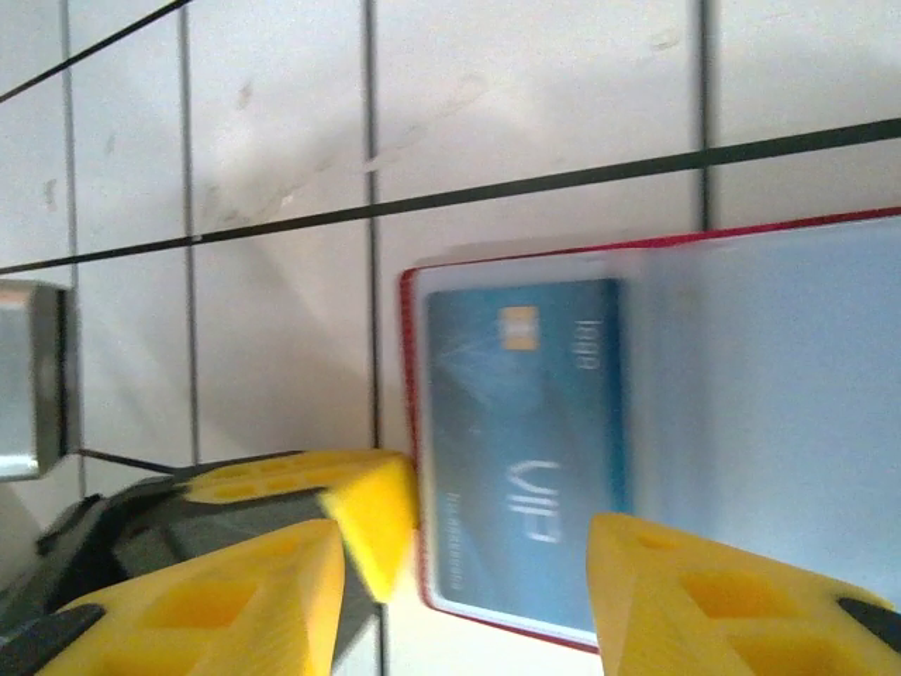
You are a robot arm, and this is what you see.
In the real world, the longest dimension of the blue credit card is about nine centimetres.
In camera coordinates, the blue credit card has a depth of fourteen centimetres.
